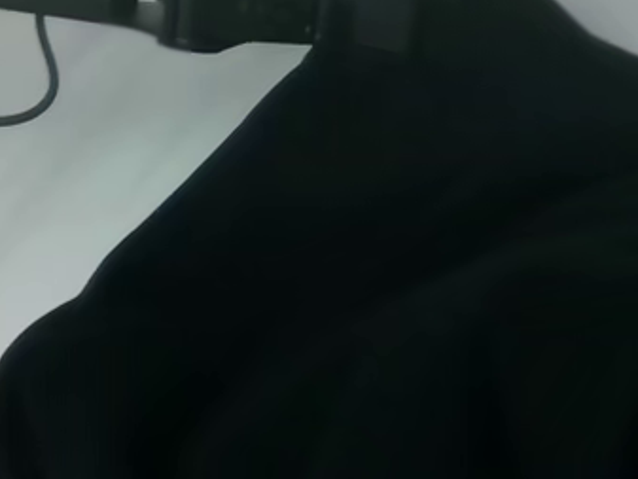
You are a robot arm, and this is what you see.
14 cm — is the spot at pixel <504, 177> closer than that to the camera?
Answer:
no
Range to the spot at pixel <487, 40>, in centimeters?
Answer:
about 37.9 cm
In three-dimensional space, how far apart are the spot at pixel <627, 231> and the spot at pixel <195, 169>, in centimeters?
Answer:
about 18.3 cm
